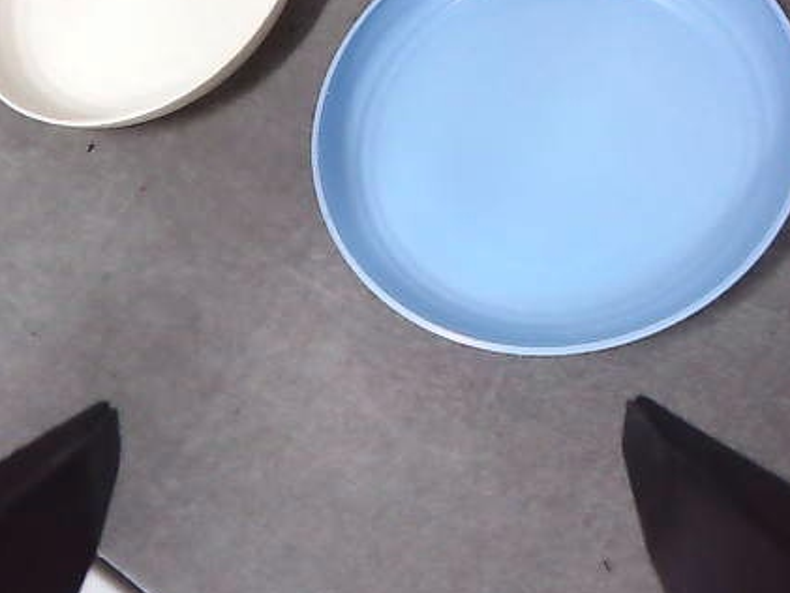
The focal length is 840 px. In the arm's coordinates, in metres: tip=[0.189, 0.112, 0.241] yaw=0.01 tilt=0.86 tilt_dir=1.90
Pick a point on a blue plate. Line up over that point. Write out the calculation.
Blue plate: pixel (565, 134)
Spot straight below the gripper: (567, 543)
Gap right in the picture ~ 0.015 m
Gap up in the picture ~ 0.164 m
Picture right, in the arm's axes = (cos(yaw), sin(yaw)) = (cos(0.01), sin(0.01)) = (1.000, 0.010)
Picture up, in the arm's axes = (-sin(yaw), cos(yaw)) = (-0.010, 1.000)
Move = gap right * picture right + gap up * picture up = 0.015 * (1.000, 0.010) + 0.164 * (-0.010, 1.000) = (0.013, 0.164) m
New position = tip + move = (0.189, 0.112) + (0.013, 0.164) = (0.202, 0.276) m
Distance to move = sqrt(0.013**2 + 0.164**2) = 0.165 m
Lined up before moving (within 0.02 m)? 0.165 >= 0.02, so no
